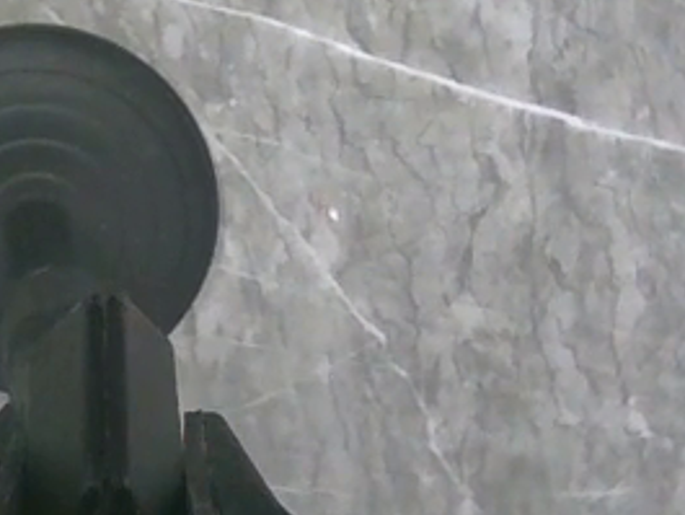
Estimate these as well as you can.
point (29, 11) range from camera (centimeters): 30.8
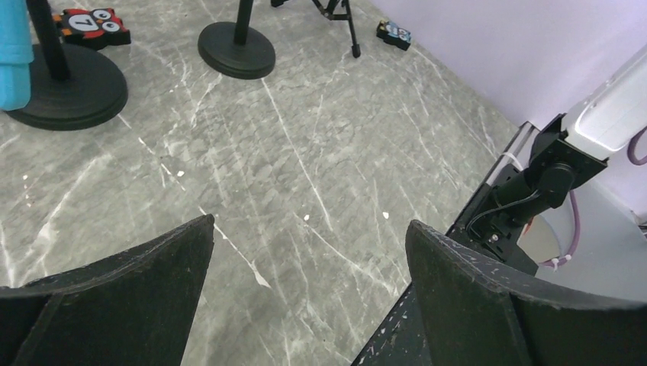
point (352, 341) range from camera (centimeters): 31.6
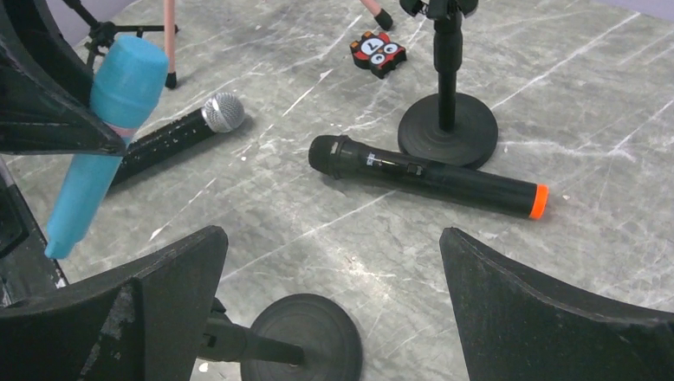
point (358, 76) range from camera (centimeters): 50.7
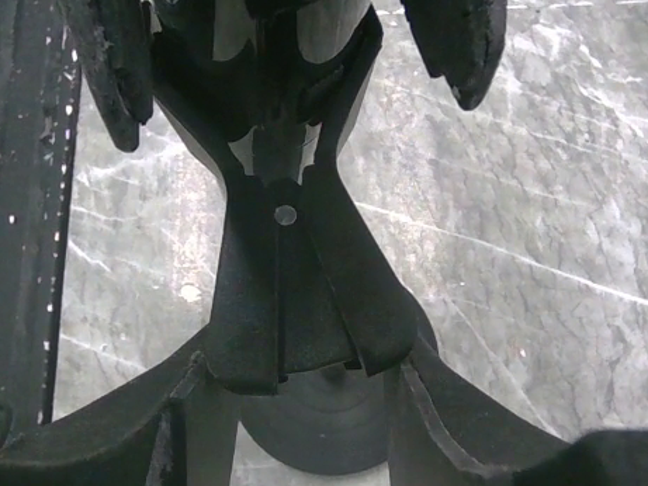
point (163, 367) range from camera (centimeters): 10.7
